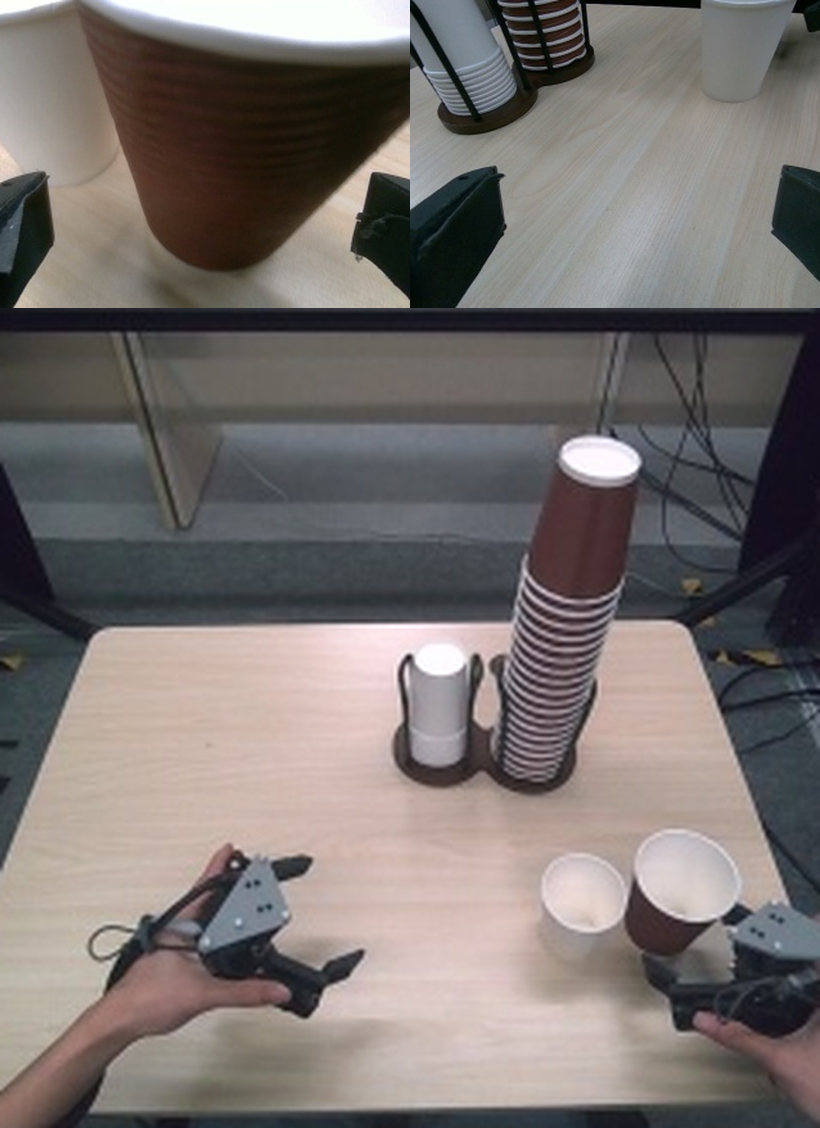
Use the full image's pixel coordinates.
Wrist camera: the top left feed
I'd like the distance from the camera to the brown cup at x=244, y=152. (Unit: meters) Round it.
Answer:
Its depth is about 0.06m.
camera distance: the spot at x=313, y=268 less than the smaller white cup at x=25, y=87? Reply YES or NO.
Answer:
NO
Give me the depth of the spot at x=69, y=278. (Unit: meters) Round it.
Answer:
That's 0.12m.
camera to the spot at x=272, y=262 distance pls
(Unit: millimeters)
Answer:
Its depth is about 136mm.
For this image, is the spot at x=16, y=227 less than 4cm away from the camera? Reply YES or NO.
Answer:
NO
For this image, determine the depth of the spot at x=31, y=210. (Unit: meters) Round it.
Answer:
Maybe 0.07m.
